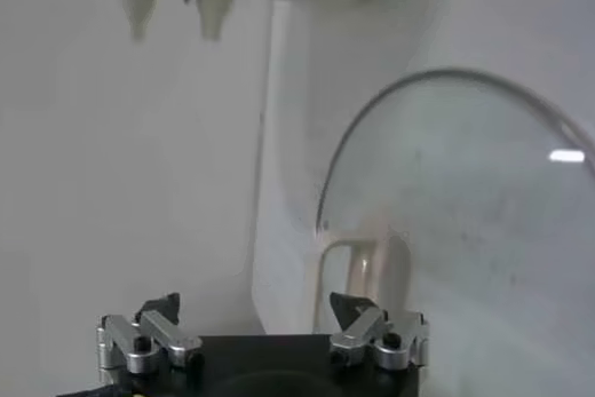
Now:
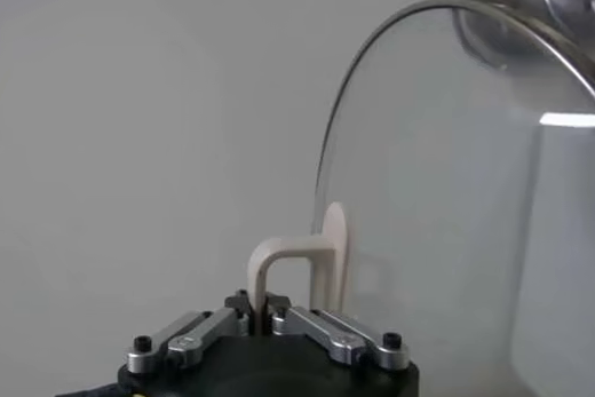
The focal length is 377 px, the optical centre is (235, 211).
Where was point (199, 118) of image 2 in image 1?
out of view
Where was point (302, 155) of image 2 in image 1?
[54, 105]
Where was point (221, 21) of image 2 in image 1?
out of view
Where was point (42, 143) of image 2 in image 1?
out of view
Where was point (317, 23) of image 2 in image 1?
out of view
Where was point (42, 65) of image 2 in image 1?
out of view
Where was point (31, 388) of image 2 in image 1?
out of view
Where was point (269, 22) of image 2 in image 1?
out of view
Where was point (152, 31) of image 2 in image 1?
out of view
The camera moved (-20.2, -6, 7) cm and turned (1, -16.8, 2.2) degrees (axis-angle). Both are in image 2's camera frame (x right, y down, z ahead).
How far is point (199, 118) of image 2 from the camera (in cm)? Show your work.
Match in image 1: out of view, so can't triangulate
Depth ≈ 55.1 cm
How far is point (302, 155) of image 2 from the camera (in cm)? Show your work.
Match in image 1: (54, 105)
Lens distortion: small
With the camera's turn undone = (54, 105) rotated by (-1, 16.8, -2.2) degrees = (173, 126)
Shift in x = 173 - 302 = -129 px
Pixels from centre = 173 - 235 = -62 px
Depth = (focal length * move right - pixels from centre * move ahead) / shift = (377 * (-20.2) - (-62) * 7) / (-129) = (-7615.4 - (-434)) / (-129) = -7181.4 / (-129) = 55.7 cm
